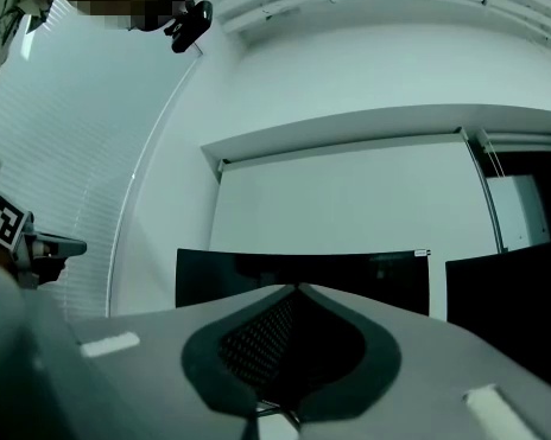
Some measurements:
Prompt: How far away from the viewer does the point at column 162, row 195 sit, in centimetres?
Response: 71.2

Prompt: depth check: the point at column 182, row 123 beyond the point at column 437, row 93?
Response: Yes

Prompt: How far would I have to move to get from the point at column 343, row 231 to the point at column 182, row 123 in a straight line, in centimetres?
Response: 90.0

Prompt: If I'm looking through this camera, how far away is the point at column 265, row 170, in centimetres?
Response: 86.0

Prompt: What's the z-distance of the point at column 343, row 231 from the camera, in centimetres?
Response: 64.0

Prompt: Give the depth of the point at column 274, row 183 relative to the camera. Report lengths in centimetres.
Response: 81.8

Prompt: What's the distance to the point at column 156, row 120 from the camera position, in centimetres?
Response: 67.6

